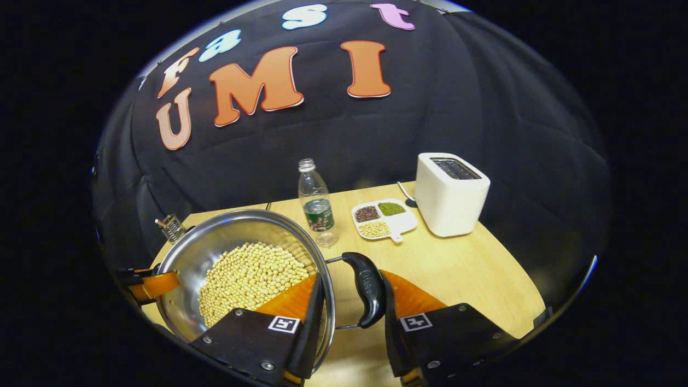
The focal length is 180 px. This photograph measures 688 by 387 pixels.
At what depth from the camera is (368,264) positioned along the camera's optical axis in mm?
127

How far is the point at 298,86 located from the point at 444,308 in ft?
2.331

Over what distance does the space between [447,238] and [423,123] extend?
0.525 meters

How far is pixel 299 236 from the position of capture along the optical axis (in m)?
0.171

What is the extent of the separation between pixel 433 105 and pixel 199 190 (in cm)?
115.4

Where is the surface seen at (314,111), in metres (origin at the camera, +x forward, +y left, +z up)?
(0.570, 0.107, 0.340)

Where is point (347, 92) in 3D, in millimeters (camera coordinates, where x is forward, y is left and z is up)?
(545, -11, 422)

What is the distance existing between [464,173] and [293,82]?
2.056 ft

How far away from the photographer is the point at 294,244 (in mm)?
192

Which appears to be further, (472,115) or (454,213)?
(472,115)

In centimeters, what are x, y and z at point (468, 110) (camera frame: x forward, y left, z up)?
(55.4, -55.8, 43.1)

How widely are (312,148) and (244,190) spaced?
36.1 centimetres

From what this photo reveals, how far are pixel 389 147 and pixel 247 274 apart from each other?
66.3 centimetres

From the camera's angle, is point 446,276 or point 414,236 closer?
point 446,276

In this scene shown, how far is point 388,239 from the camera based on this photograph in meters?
0.400

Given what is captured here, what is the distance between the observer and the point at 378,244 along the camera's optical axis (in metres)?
0.393

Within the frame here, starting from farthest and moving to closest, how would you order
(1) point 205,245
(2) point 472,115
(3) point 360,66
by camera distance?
(2) point 472,115
(3) point 360,66
(1) point 205,245

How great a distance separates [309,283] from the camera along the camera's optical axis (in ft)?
0.377

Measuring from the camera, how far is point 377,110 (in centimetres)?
59.1

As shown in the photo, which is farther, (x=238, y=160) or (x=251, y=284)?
(x=238, y=160)

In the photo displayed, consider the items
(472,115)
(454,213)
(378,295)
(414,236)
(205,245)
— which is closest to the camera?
(378,295)

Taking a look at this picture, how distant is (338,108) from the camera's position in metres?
0.576

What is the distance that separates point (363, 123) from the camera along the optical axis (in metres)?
0.613
